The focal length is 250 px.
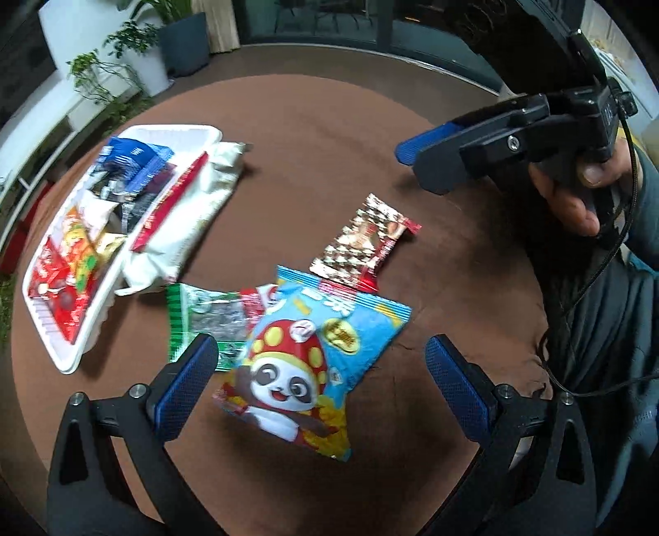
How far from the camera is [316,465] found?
0.131 meters

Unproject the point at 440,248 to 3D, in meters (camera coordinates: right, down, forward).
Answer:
(0.101, -0.013, 0.203)

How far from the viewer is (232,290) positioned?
0.193 metres

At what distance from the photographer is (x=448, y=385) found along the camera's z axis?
8.5 cm

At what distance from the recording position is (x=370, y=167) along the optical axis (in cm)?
24.9

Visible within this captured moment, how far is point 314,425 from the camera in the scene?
0.127 metres

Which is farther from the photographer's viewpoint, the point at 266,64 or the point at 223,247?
the point at 266,64

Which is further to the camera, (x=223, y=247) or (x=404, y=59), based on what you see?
(x=404, y=59)

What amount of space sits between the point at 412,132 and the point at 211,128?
0.234 m

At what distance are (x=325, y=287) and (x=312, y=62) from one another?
201.2 centimetres

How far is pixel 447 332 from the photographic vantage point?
17.0 cm

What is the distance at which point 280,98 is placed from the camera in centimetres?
32.8

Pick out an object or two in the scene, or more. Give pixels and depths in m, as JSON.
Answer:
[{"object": "brown-and-red candy packet", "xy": [363, 247], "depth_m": 0.178}, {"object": "light blue panda snack bag", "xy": [312, 363], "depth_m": 0.134}, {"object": "green snack packet", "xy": [205, 313], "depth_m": 0.167}]

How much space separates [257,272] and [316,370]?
0.097 meters

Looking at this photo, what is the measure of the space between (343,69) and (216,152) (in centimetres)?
176.5

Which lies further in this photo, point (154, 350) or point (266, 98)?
point (266, 98)

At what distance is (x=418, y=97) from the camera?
1.250 metres

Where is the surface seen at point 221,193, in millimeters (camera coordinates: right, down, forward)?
(-95, -65, 220)
